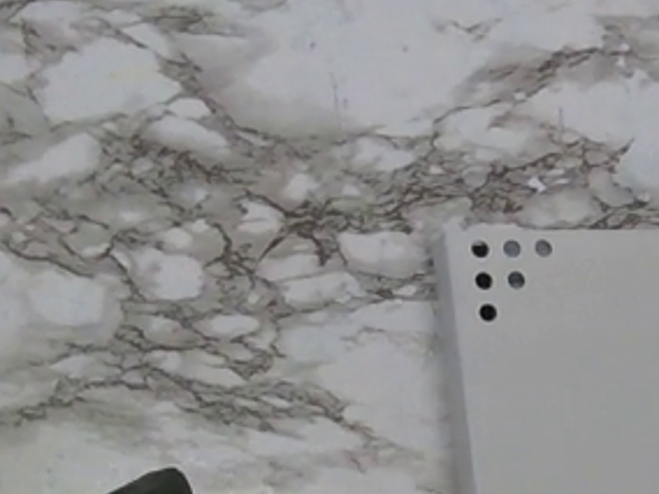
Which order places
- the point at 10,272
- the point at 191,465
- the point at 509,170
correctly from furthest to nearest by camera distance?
the point at 509,170 → the point at 10,272 → the point at 191,465

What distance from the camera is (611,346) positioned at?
1.336 feet

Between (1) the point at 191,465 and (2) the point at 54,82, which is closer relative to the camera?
(1) the point at 191,465

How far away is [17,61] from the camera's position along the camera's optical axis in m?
0.449

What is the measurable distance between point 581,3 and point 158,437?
0.989 ft

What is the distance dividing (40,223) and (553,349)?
22.9 centimetres

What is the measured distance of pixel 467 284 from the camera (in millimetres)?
405

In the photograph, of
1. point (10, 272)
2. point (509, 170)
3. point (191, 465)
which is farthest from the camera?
point (509, 170)

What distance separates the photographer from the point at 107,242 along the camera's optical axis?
1.376ft

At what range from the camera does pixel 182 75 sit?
0.451 m

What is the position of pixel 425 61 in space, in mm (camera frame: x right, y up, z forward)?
(48, 90, 460)

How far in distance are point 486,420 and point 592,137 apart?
6.25 inches

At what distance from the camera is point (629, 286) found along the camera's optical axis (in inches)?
16.47

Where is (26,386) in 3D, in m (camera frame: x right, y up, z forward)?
(-0.122, -0.058, 0.395)

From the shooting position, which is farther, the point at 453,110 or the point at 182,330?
the point at 453,110

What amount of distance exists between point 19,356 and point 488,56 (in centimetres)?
25.7

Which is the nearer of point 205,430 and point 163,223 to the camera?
point 205,430

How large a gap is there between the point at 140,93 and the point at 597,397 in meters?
0.249

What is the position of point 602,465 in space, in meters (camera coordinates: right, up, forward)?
(0.121, -0.097, 0.387)

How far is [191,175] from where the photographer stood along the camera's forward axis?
1.419 feet

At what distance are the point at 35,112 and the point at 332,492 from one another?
213 millimetres

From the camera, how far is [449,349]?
401mm

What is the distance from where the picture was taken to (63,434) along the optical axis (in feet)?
1.273
